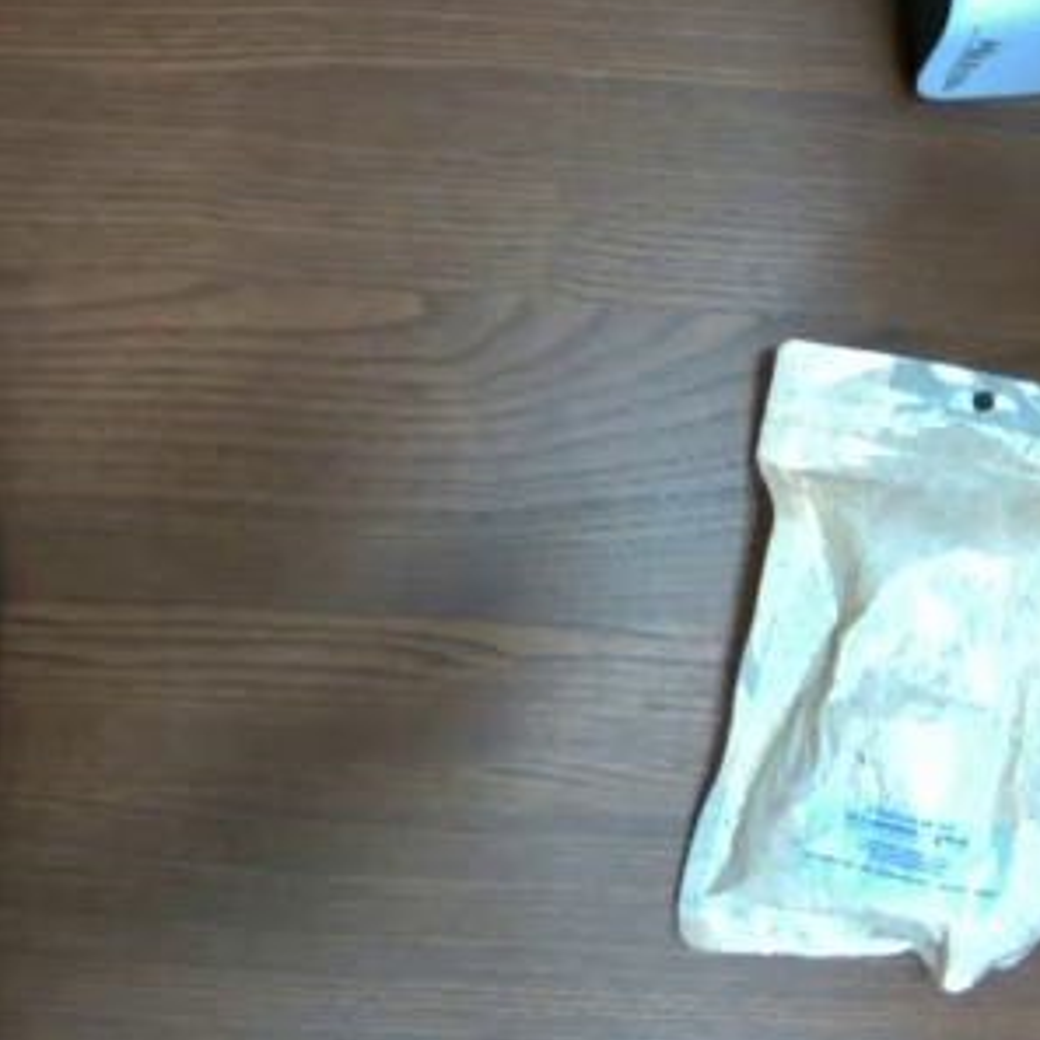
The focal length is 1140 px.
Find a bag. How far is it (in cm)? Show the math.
Position in the image: (978, 491)
Endpoints: (890, 950), (991, 374)
Size in the image = sqrt((991 - 890)^2 + (950 - 374)^2) = 585 px
True size ≈ 21.7 cm
Distance from the camera = focal length * true size / size in the image = 1140 * 21.7 / 585 = 42.3 cm
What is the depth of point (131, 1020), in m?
0.417
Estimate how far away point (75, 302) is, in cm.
42.6
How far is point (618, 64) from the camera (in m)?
0.443
